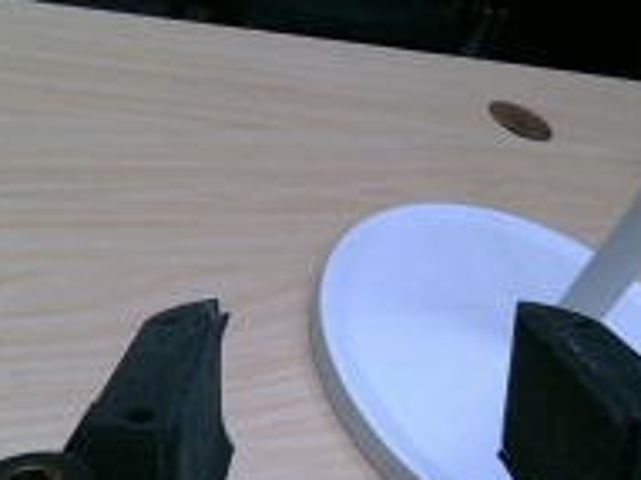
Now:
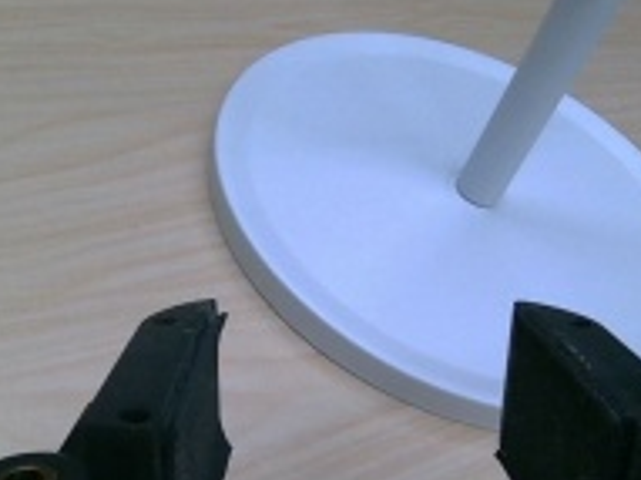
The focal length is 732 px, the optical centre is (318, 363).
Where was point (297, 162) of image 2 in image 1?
[389, 325]
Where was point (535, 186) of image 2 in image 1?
hidden
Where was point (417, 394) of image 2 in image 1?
out of view
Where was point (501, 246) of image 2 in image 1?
hidden
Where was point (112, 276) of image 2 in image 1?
[231, 422]
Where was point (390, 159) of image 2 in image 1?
[468, 324]
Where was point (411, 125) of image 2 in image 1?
[484, 292]
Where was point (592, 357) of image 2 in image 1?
on the gripper
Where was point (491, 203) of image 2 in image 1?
hidden
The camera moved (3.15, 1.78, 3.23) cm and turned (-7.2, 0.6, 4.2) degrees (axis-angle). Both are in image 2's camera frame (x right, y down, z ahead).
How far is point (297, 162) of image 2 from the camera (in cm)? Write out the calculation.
Match in image 1: (389, 325)
Lens distortion: small
Without the rotation = (389, 325) rotated by (7.2, -0.6, -4.2) degrees = (376, 227)
Parallax in x = 376 - 297 = 79 px
Pixels from centre = 376 - 318 = 58 px
Depth = (focal length * move right - pixels from centre * move ahead) / parallax = (732 * 3.15 - 58 * 3.23) / 79 = (2305.8 - 187.34) / 79 = 2118.46 / 79 = 26.8 cm
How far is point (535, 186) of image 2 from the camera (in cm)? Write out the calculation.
Match in image 1: hidden, so can't triangulate
Depth ≈ 30.3 cm
